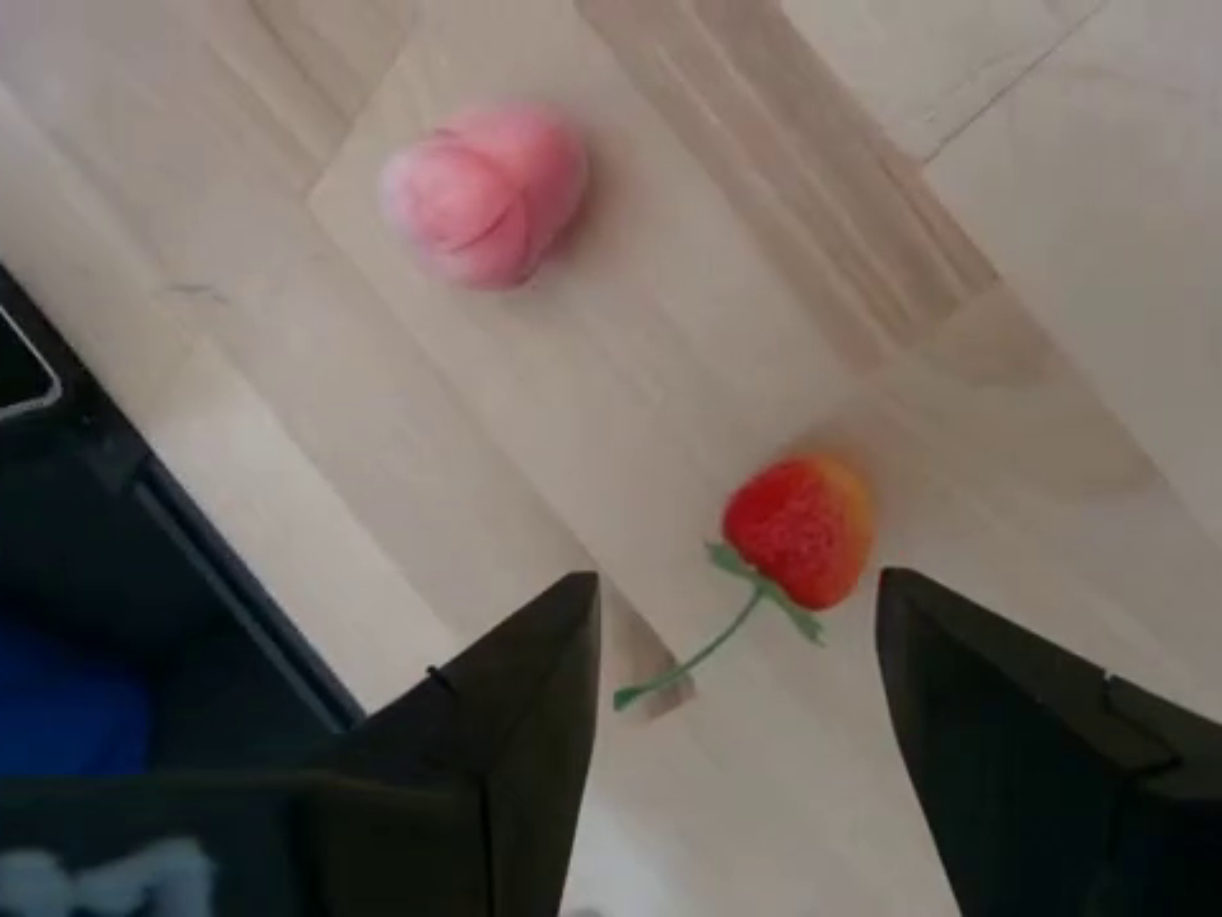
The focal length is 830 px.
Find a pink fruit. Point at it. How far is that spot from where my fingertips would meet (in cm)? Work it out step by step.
Where the fingertips would meet: at (737, 604), depth ~ 10.9 cm
Pink fruit: at (484, 197), depth ~ 12.8 cm
Forward = object depth - fingertip depth = 12.8 - 10.9 = 1.9 cm
Right of the fingertips ~ -3.7 cm
Down from the fingertips ~ -6.0 cm
Total distance = sqrt(forward**2 + right**2 + down**2) = sqrt(1.9**2 + (-3.7)**2 + (-6.0)**2) = 7.3 cm
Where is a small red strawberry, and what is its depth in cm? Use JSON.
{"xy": [800, 531], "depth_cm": 13.6}
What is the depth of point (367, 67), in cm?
15.5
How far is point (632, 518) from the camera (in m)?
0.164
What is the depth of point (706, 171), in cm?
13.7
